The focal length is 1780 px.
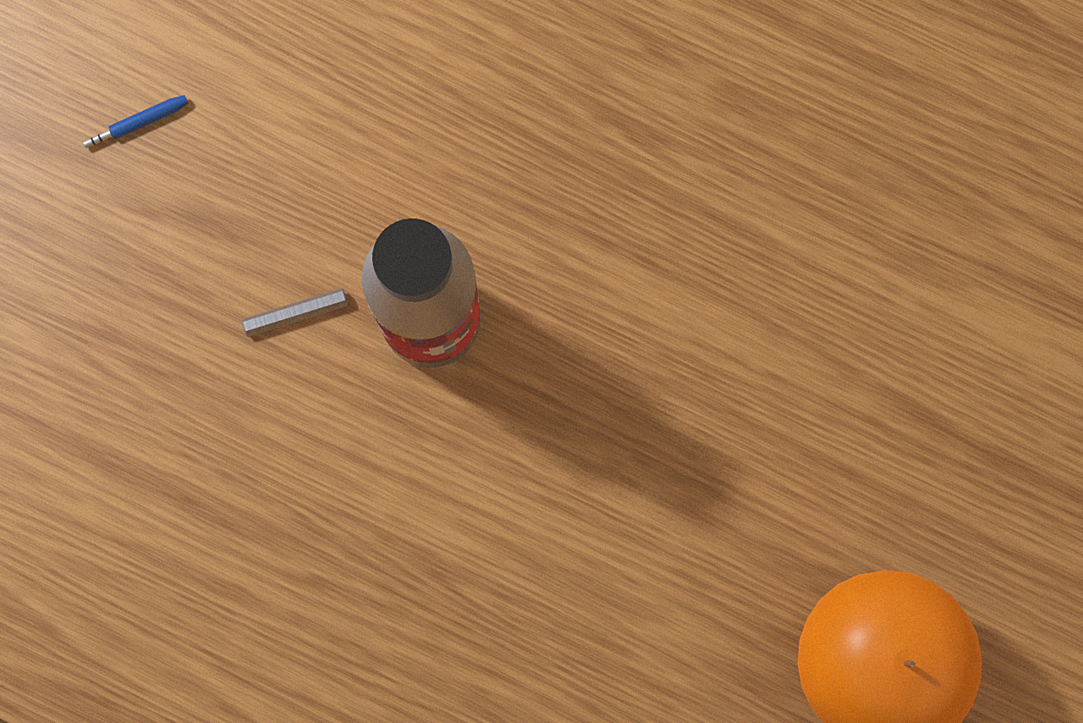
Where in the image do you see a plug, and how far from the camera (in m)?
[140, 120], 0.817 m

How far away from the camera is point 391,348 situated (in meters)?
0.807

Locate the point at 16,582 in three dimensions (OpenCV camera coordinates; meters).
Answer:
(-0.234, 0.099, 0.793)

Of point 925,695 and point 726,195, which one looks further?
point 726,195

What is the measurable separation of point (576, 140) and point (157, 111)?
0.193 meters

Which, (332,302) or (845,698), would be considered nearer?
(845,698)

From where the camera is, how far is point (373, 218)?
818mm

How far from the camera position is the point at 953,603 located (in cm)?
74.4

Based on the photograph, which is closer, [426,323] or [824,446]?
[426,323]

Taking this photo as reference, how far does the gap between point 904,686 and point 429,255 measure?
0.260 metres

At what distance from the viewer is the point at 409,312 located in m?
0.697

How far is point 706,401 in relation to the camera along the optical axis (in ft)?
2.651

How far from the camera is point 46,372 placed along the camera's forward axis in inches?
31.76

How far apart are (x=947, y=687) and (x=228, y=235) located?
1.226 feet

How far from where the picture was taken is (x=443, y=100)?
82.7cm

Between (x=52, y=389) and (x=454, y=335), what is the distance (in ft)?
0.642

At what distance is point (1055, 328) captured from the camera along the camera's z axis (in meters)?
0.814

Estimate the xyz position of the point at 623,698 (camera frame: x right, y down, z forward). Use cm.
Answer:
(3.6, 14.9, 78.9)
